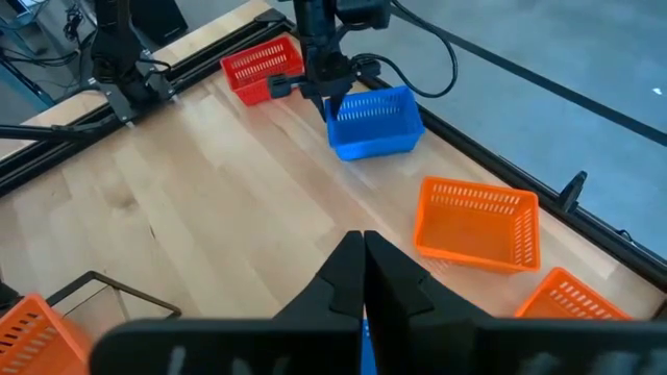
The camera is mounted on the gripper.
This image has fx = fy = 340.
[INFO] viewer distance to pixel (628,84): 161.0 cm
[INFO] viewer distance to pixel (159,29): 210.9 cm
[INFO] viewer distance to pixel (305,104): 68.1 cm
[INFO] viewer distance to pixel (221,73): 75.8 cm
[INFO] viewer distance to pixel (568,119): 154.4 cm
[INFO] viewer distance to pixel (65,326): 30.2 cm
